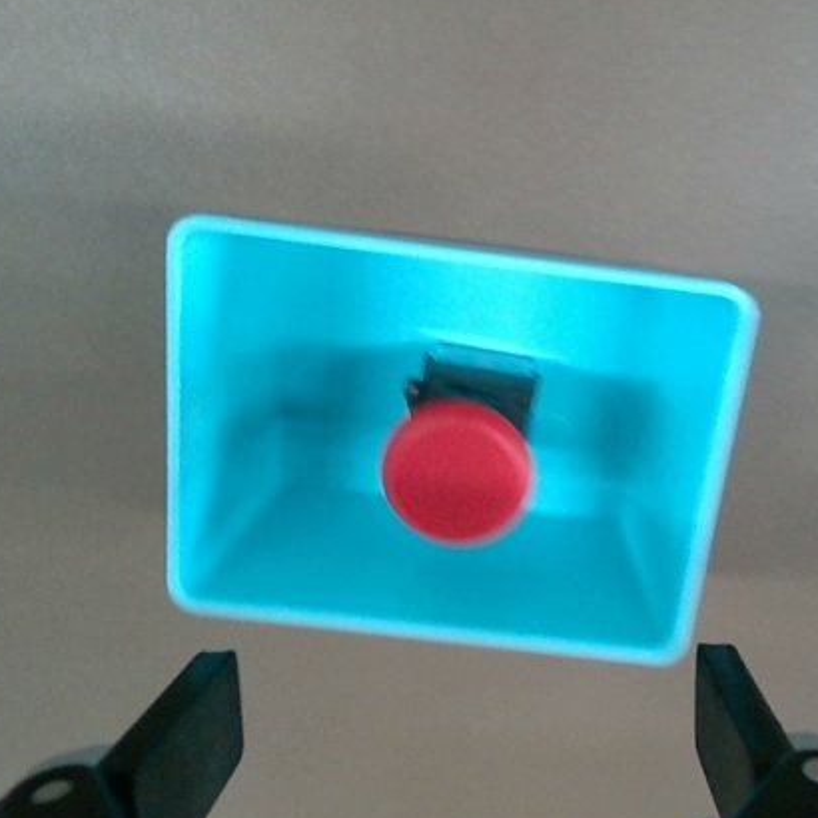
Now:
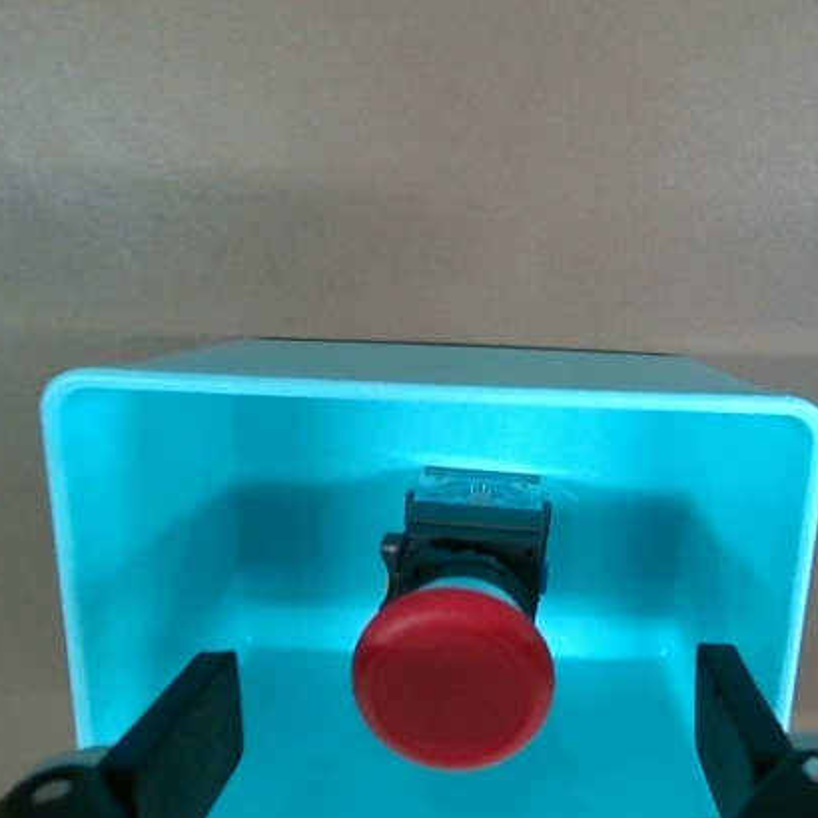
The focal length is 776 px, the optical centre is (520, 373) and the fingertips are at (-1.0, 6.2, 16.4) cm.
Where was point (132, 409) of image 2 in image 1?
[226, 255]
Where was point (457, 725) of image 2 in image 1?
[457, 507]
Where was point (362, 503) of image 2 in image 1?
[386, 368]
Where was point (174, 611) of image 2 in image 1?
[237, 426]
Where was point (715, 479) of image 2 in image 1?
[663, 353]
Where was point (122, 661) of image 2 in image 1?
[200, 450]
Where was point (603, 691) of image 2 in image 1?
[570, 538]
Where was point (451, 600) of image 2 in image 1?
[461, 409]
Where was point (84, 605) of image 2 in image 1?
[181, 399]
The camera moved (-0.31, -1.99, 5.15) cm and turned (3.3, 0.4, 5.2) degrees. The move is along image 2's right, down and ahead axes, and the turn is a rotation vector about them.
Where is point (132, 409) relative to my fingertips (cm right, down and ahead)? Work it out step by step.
In image 1: (226, 255)
Lens distortion: small
With the camera's turn undone = (226, 255) rotated by (-3.3, -0.4, -5.2) degrees = (214, 327)
Disparity in x = 214 - 132 = 82 px
Pixels from centre = 214 - 520 = -306 px
Depth = (focal length × move right - pixels from centre × move ahead) / disparity = (776 × (-0.31) - (-306) × 5.15) / 82 = (-240.56 - (-1575.9)) / 82 = 1335.34 / 82 = 16.3 cm
Right of the camera = (x - centre x) × depth / focal length = (132 - 520) × 16.3 / 776 = -8.2 cm
Down from the camera = (y - centre y) × depth / focal length = (409 - 373) × 16.3 / 776 = 0.8 cm
From the fingertips = (right, down, depth) - fingertips = (-8.2, 0.8, 16.3) - (-1.0, 6.2, 16.4) = (-7.2, -5.4, -0.1) cm
If I closed now, would that point be between the fingertips? no
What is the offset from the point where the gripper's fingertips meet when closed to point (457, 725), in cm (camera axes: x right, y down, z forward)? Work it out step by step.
In image 1: (457, 507)
Lens distortion: small
With the camera's turn undone = (457, 507) rotated by (-3.3, -0.4, -5.2) degrees = (465, 559)
Disparity in y = 559 - 725 = -166 px
Pixels from centre = 559 - 373 = 186 px
Depth = (focal length × move down - pixels from centre × move ahead) / disparity = (776 × (-1.99) - 186 × 5.15) / (-166) = (-1544.24 - 957.9) / (-166) = -2502.14 / (-166) = 15.1 cm
Right of the camera = (x - centre x) × depth / focal length = (457 - 520) × 15.1 / 776 = -1.2 cm
Down from the camera = (y - centre y) × depth / focal length = (725 - 373) × 15.1 / 776 = 6.8 cm
From the fingertips = (right, down, depth) - fingertips = (-1.2, 6.8, 15.1) - (-1.0, 6.2, 16.4) = (-0.2, 0.6, -1.3) cm
If I closed now, would that point be between the fingertips? yes
